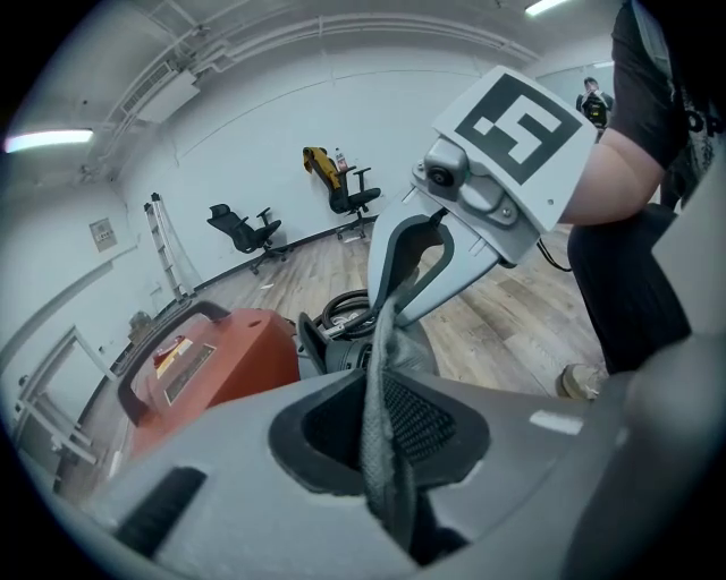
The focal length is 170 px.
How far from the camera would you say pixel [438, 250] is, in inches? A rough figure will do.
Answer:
It's about 50 inches away.
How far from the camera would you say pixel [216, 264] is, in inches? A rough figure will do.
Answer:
It's about 105 inches away.
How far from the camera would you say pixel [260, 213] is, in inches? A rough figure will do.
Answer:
It's about 95 inches away.
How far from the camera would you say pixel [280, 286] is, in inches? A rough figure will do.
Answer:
It's about 58 inches away.
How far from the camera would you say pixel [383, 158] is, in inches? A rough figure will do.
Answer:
It's about 90 inches away.
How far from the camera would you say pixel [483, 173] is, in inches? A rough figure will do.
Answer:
It's about 3 inches away.
